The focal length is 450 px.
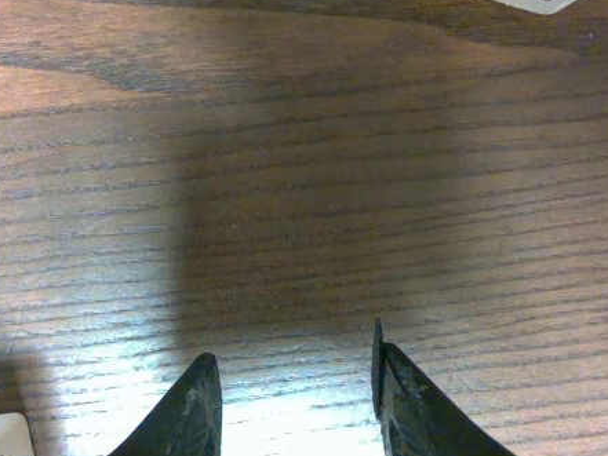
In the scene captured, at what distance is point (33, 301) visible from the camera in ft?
0.356

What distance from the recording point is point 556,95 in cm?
11.4

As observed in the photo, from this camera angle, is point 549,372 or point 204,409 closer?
point 204,409

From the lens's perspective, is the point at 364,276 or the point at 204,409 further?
the point at 364,276

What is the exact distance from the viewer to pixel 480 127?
11.3 centimetres

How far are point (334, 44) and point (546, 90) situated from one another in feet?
0.179

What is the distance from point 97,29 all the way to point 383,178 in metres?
0.078

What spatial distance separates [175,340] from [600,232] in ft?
0.367

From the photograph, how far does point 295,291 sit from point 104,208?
0.169ft

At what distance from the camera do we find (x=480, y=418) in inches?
4.66

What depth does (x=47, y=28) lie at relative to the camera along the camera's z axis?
0.104 metres

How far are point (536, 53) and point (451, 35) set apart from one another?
0.072ft

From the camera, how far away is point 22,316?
10.9cm

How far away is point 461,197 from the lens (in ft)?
0.373

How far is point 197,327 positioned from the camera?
112mm

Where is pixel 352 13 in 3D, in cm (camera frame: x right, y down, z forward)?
(1.2, -5.2, 10.9)

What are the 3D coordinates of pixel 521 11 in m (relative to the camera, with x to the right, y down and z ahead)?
(0.054, -0.053, 0.111)

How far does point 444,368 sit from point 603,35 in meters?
0.093

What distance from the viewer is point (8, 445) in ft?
0.336

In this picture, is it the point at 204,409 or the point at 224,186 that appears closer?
the point at 204,409

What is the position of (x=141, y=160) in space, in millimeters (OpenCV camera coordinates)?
(-40, -17, 108)
